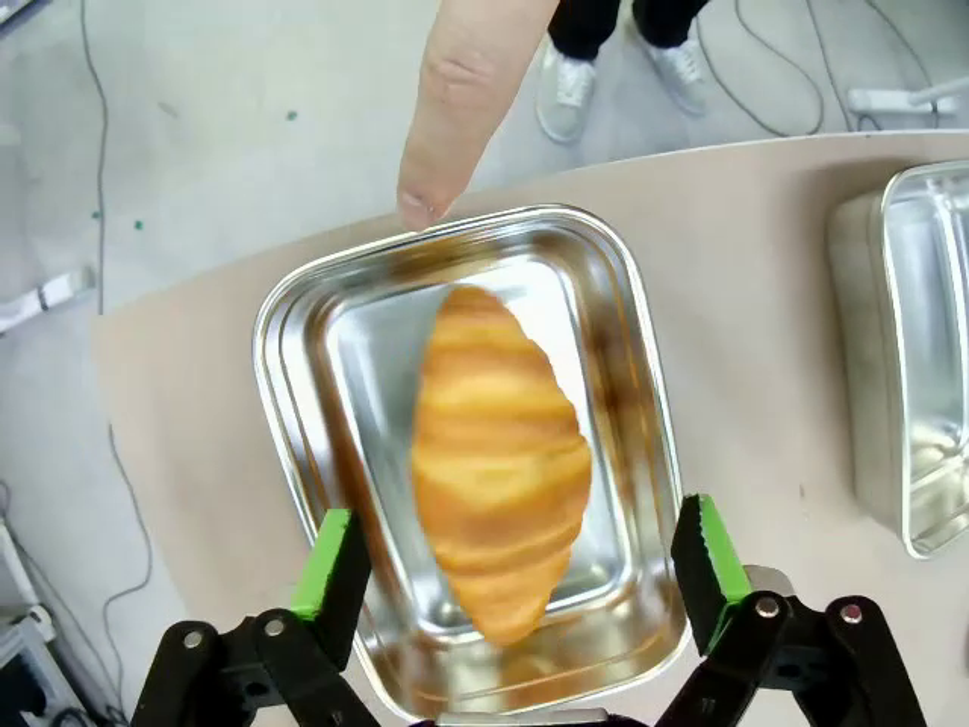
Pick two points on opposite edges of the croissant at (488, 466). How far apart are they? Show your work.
Actual size ≈ 6.0 cm
Edges: (412, 466), (589, 466)
Size in the image = 589 - 412 = 177 px
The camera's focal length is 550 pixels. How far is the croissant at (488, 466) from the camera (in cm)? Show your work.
Distance = focal length × actual size / size in the image = 550 × 6.0 / 177 = 18.6 cm
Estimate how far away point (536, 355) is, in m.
0.180
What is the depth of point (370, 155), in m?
1.040
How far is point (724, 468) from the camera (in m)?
0.236
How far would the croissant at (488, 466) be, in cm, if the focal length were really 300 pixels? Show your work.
Distance = focal length × actual size / size in the image = 300 × 6.0 / 177 = 10.2 cm
